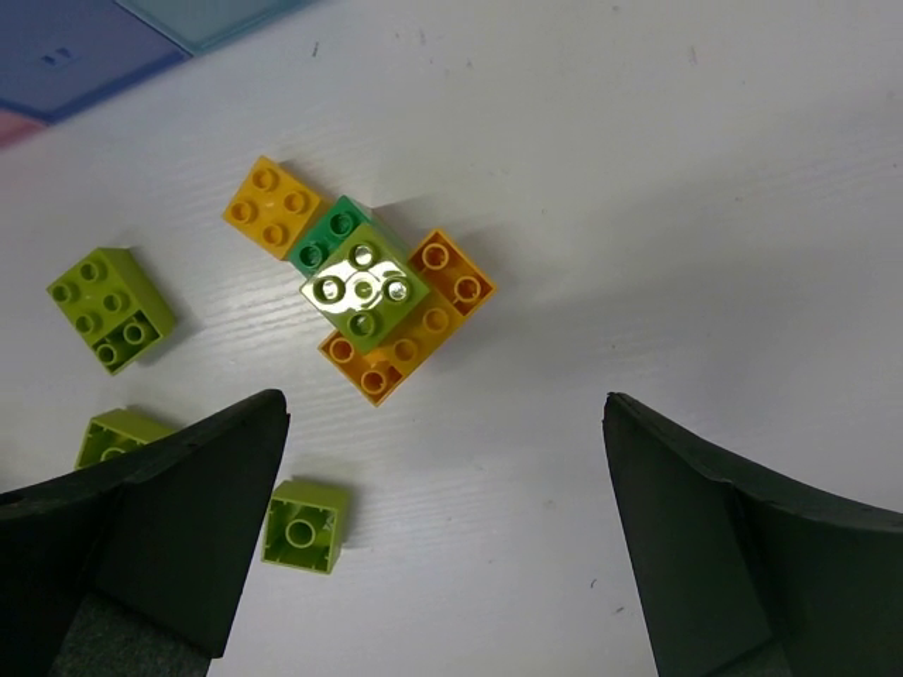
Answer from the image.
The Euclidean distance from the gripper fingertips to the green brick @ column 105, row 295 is 174 mm.
